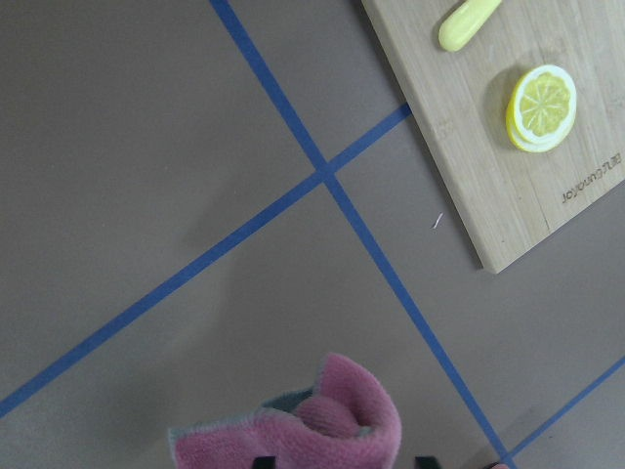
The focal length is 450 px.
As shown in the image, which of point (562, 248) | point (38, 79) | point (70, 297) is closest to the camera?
point (38, 79)

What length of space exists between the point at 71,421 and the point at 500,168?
15.42 inches

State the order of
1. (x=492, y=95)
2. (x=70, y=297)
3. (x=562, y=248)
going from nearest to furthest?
(x=70, y=297) < (x=492, y=95) < (x=562, y=248)

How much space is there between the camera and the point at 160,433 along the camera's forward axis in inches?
14.34

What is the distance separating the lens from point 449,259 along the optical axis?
407mm

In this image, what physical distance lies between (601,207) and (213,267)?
1.238ft

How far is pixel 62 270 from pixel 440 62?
12.09 inches

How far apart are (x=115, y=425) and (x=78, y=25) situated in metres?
0.284

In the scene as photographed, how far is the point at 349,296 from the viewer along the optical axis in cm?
38.5

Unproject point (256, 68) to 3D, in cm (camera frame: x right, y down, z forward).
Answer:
(-3.9, -11.5, 31.2)

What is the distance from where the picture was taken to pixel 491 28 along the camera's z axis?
341 mm

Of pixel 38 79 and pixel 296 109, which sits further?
pixel 296 109

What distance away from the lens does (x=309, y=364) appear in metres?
0.392

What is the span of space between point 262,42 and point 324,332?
9.14 inches

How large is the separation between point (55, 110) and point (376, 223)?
0.241 metres

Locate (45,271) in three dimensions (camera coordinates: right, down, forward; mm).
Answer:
(-180, 23, 305)

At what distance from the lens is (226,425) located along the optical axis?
7.18 inches

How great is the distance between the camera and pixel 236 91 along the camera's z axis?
312mm

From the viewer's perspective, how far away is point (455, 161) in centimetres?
36.5

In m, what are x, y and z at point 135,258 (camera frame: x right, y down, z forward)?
(-0.126, 0.015, 0.321)

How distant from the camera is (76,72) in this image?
0.917ft

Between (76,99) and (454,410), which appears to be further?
(454,410)

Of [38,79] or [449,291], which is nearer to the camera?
[38,79]
